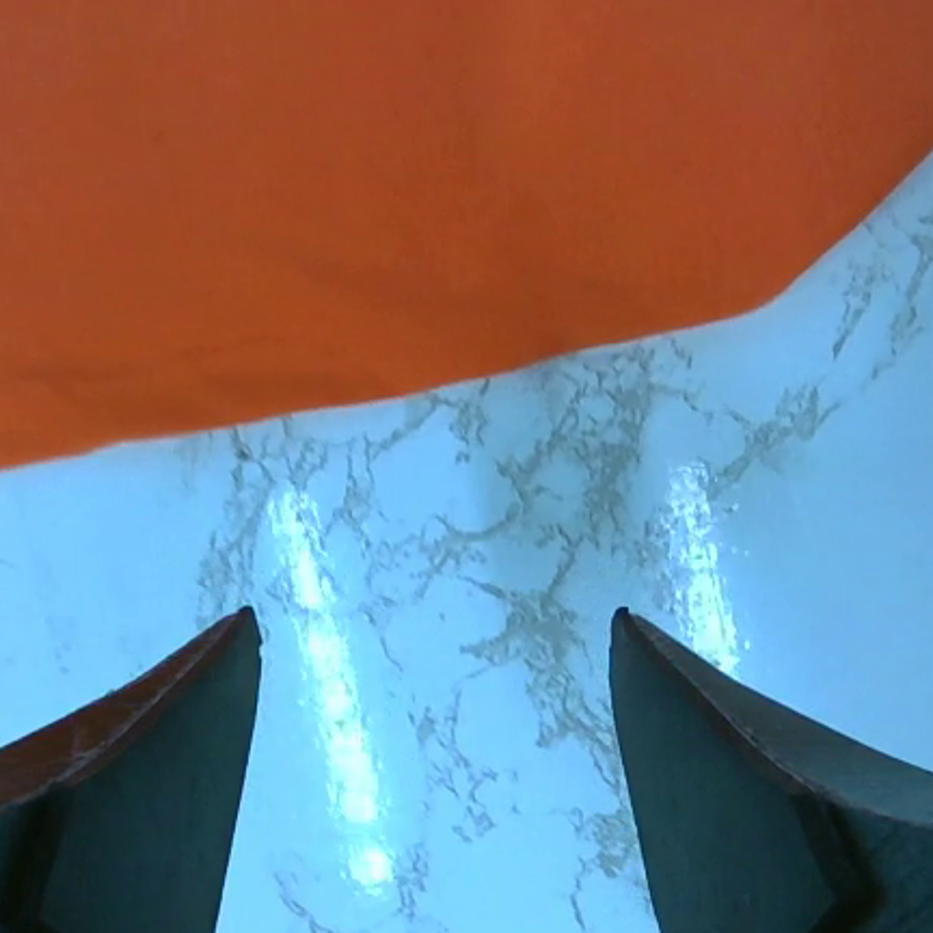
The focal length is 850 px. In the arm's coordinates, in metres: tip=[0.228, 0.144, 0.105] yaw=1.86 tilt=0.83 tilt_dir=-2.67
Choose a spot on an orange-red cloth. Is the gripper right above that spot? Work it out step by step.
Orange-red cloth: at (61, 225)
Going straight down, the gripper lands at: (496, 573)
Error right in the picture ≈ -0.128 m
Error up in the picture ≈ 0.103 m
Picture right, in the arm's axes = (cos(yaw), sin(yaw)) = (cos(1.86), sin(1.86)) = (-0.285, 0.958)
Picture up, in the arm's axes = (-sin(yaw), cos(yaw)) = (-0.958, -0.285)
Move = error right · picture right + error up · picture up = -0.128 · (-0.285, 0.958) + 0.103 · (-0.958, -0.285) = (-0.062, -0.152) m
Goal = tip + move = (0.228, 0.144) + (-0.062, -0.152) = (0.166, -0.008) m
Distance to move = √((-0.062)² + (-0.152)²) = 0.164 m
Lined up (within 0.02 m)? 0.164 ≥ 0.02, so no
